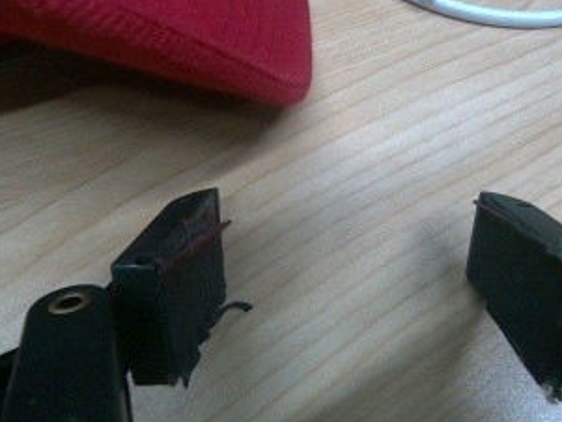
farther from camera (pixel 183,389 vs pixel 389,64): pixel 389,64
distance from camera to pixel 426,409 (inches): 3.5
pixel 195,264 camera depth (inches): 3.0
pixel 389,64 / pixel 561,217 distance (inches): 2.9
farther from lens, pixel 163,236 or pixel 333,111: pixel 333,111
pixel 561,217 distance from viewpoint (inches): 4.3
Distance (pixel 426,409, pixel 163,236) (inches): 2.7
